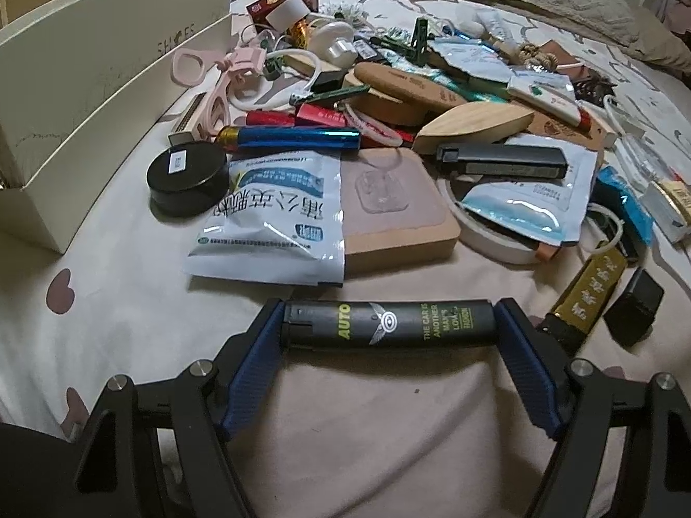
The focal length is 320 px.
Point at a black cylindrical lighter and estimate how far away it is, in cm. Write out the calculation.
Position in the image: (317, 326)
Endpoints: (388, 302), (388, 349)
Apparent span = 349 - 302 = 47 px
Real span ≈ 1.6 cm
Distance = focal length × real span / apparent span = 320 × 1.6 / 47 = 10.9 cm
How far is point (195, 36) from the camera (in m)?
0.215
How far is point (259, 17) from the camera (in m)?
0.296
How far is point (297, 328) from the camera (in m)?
0.102
